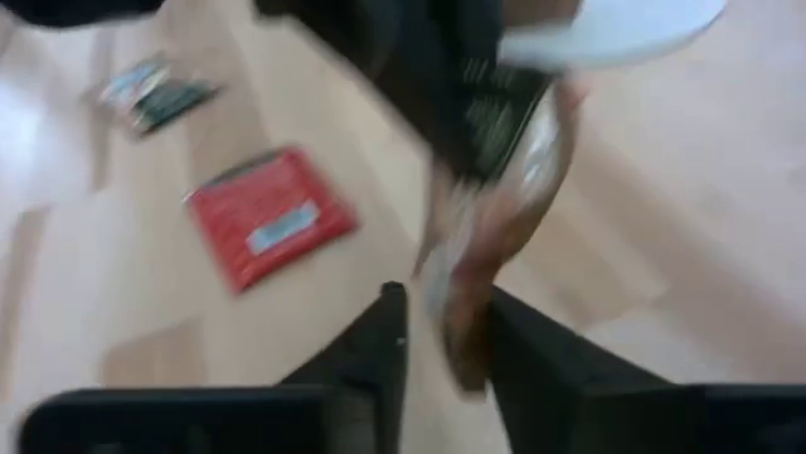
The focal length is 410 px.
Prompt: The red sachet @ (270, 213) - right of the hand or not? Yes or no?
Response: no

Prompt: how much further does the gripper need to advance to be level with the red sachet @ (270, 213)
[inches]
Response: I'd say 3.6 inches.

